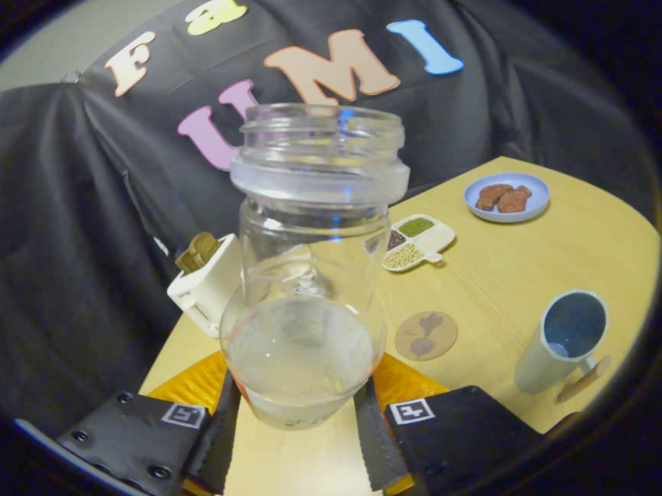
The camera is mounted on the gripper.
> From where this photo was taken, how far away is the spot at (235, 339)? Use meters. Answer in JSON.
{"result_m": 0.084}
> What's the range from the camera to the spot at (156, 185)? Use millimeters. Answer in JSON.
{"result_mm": 693}
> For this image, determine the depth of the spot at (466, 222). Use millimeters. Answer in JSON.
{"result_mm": 476}
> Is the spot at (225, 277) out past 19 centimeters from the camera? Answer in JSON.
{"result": true}
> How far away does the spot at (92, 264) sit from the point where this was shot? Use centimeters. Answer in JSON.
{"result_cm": 49.4}
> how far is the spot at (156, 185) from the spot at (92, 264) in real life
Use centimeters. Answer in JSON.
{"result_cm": 38.1}
